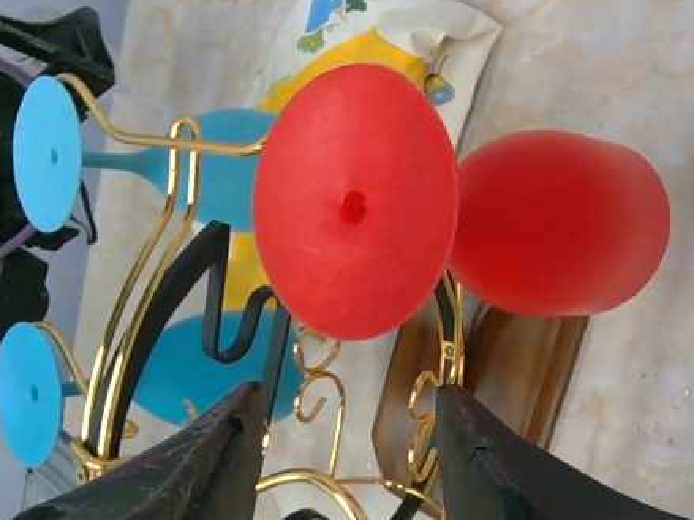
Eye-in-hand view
Q: Need to know the nearer one: the surface at (x=211, y=448) or the surface at (x=79, y=340). Reply in plain English.
A: the surface at (x=211, y=448)
Q: How far is the surface at (x=10, y=0) from me, looking through this camera? Reply in plain English.
A: Somewhere near 77.1 centimetres.
Q: dist the surface at (x=678, y=455) to the surface at (x=571, y=395)? Reply in plain English.
A: Best guess: 7.4 centimetres.
